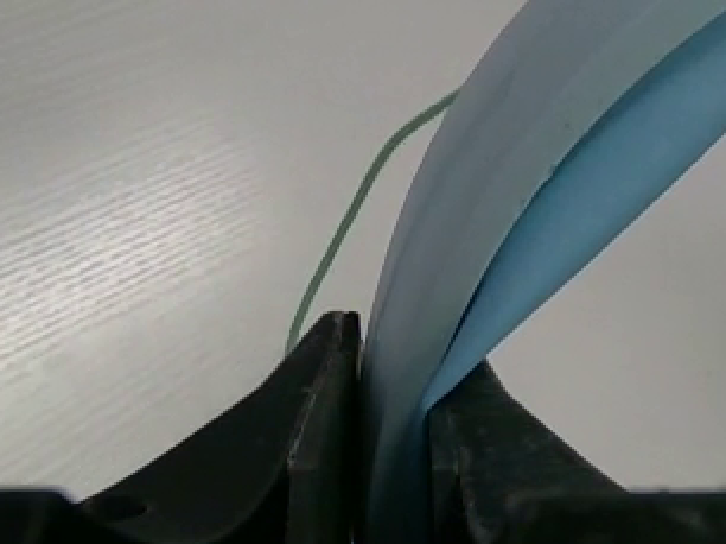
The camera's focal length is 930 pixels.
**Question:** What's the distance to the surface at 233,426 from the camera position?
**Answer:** Roughly 0.100 m

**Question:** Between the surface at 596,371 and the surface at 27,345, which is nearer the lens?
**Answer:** The surface at 27,345

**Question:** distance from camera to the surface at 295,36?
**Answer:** Roughly 0.435 m

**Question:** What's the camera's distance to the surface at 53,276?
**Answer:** Roughly 0.346 m

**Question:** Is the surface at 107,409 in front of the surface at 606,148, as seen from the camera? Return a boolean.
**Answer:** False

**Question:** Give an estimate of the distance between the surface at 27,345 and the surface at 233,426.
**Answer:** Roughly 0.255 m

